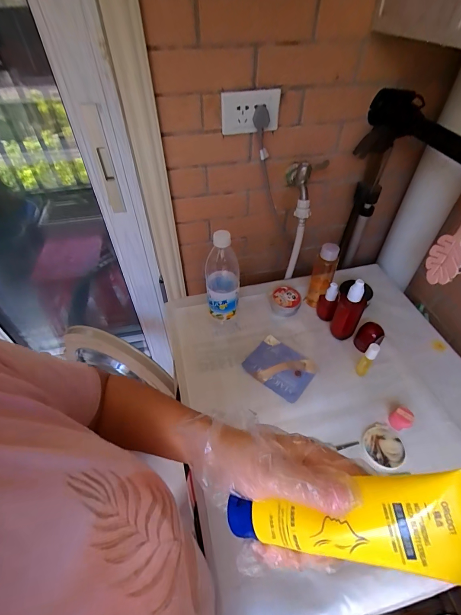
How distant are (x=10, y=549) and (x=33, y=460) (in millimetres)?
44

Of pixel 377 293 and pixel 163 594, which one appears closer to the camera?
pixel 163 594

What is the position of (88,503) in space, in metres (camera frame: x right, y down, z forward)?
(-0.092, 0.126, 0.198)

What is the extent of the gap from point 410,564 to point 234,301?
1.651 ft

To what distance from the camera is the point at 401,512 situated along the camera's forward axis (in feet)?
0.57

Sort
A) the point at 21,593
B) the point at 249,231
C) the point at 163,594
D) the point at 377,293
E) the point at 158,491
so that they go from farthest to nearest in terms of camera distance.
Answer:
1. the point at 249,231
2. the point at 377,293
3. the point at 158,491
4. the point at 163,594
5. the point at 21,593

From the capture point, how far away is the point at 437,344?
0.66 meters

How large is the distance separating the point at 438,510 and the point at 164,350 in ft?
3.75

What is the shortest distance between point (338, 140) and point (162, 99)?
0.42 m

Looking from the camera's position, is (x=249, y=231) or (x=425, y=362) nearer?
(x=425, y=362)

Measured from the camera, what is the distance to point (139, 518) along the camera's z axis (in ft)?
0.70

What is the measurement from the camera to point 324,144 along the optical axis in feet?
2.41

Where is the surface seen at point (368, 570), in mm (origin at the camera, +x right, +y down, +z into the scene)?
(187, 356, 416)

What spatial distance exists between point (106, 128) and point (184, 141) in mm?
159

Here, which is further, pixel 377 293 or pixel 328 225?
pixel 328 225

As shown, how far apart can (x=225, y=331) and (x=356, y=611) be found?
0.48 metres

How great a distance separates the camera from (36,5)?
1.522 ft

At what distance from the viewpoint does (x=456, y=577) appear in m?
0.16

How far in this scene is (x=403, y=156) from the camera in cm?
74.6

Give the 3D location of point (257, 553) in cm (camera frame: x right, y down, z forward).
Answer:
(1.9, 17.4, 21.7)

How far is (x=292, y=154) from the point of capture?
73.2 cm

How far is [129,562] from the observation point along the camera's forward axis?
0.20m

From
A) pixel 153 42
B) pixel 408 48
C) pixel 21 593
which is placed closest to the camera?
pixel 21 593
